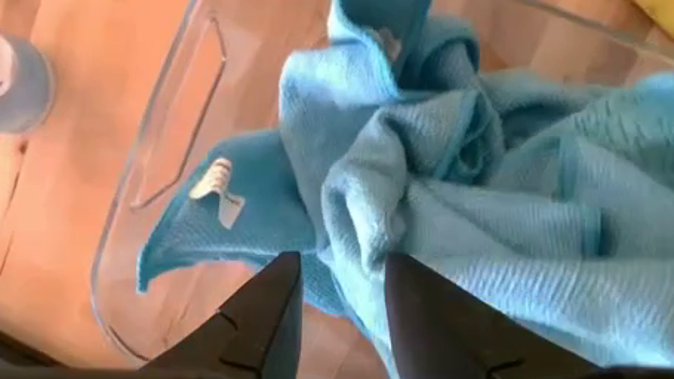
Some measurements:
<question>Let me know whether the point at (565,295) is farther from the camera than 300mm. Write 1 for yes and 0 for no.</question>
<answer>0</answer>
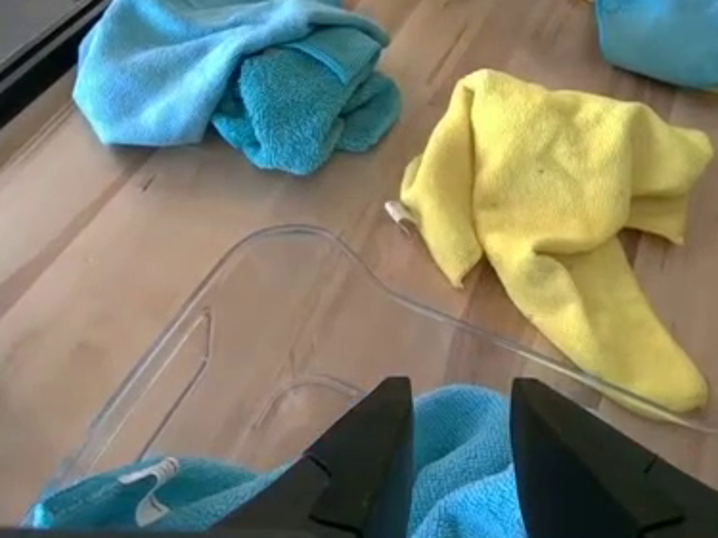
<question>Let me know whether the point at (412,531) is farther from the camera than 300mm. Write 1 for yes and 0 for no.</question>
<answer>0</answer>
